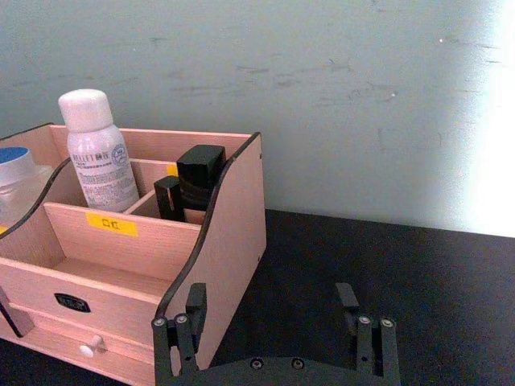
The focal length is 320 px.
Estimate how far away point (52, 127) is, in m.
0.385
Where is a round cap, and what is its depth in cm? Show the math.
Location: (86, 111)
Opposite edges: (79, 89), (91, 131)
Size in the image = √((91 − 79)² + (131 − 89)²) = 44 px
True size ≈ 3.2 cm
Depth = focal length × true size ÷ size in the image = 320 × 3.2 ÷ 44 = 23.3 cm
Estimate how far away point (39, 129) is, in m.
0.374
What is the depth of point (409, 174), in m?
0.371
